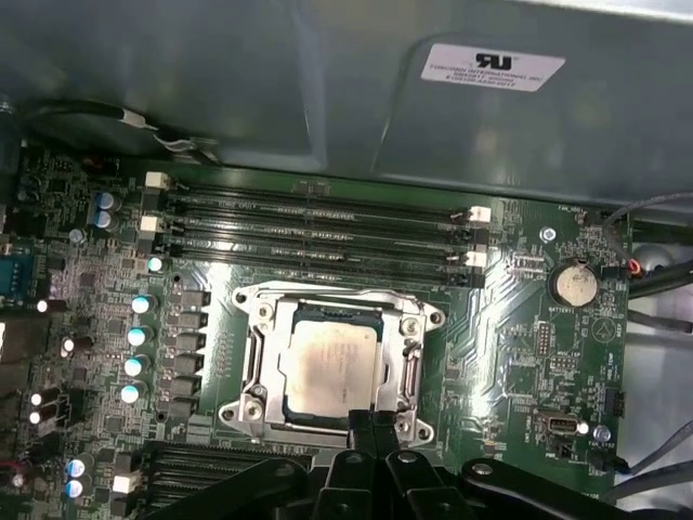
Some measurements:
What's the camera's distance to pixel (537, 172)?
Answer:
0.178 metres
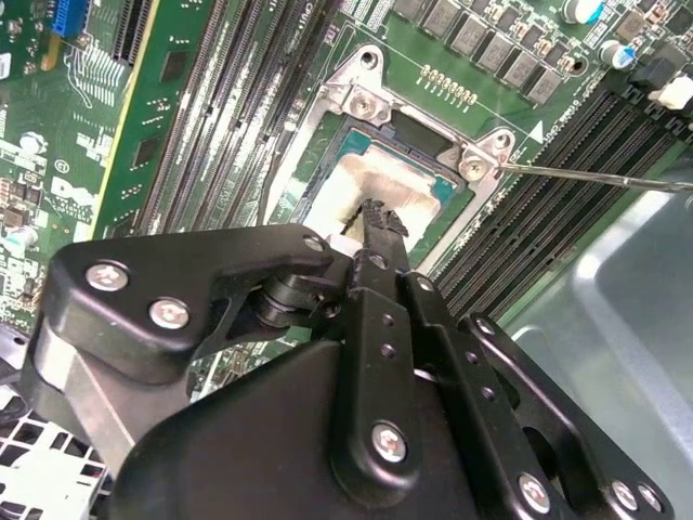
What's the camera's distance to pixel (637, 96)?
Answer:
0.132 metres
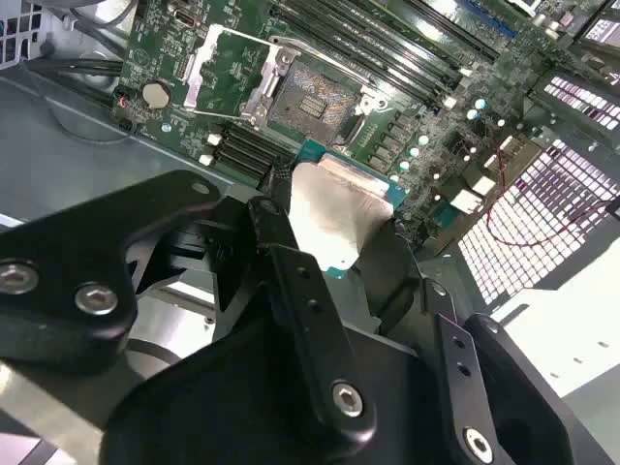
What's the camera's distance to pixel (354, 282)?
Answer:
0.326 metres
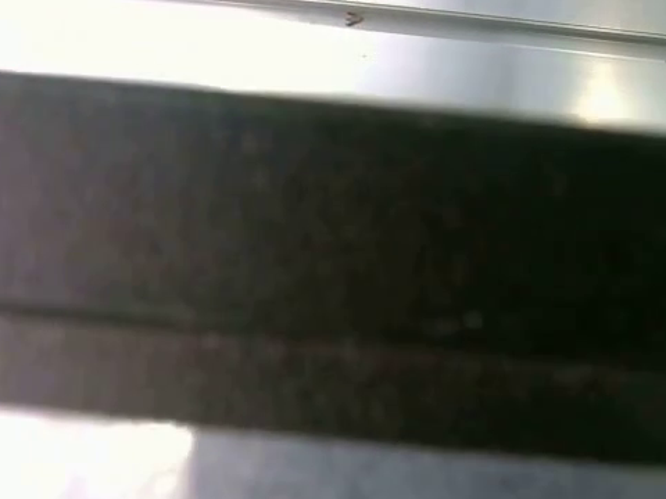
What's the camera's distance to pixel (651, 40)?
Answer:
0.187 metres
